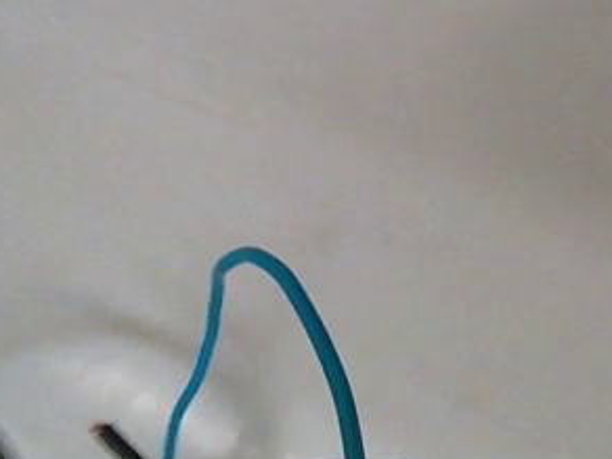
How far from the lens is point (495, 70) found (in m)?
0.131

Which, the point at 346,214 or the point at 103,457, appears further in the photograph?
the point at 103,457

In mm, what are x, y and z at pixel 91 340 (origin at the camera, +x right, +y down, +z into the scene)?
(-41, 21, 161)

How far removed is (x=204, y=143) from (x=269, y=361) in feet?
0.135

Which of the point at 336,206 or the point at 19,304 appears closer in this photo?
the point at 336,206

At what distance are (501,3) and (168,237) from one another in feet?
0.234

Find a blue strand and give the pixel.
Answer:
[290, 286]

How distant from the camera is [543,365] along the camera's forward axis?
13.8cm

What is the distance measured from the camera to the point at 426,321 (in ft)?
0.466

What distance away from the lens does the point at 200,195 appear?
0.488 ft

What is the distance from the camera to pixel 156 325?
0.156 metres

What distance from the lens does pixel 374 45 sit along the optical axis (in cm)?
13.5

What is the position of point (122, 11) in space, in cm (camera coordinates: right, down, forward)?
(-3.2, -3.8, 14.5)

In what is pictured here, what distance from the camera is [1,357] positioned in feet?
0.548

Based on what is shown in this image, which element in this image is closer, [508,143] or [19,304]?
[508,143]

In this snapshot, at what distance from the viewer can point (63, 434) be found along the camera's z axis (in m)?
0.167

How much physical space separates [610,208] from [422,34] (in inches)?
1.63

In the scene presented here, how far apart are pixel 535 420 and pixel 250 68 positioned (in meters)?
0.078
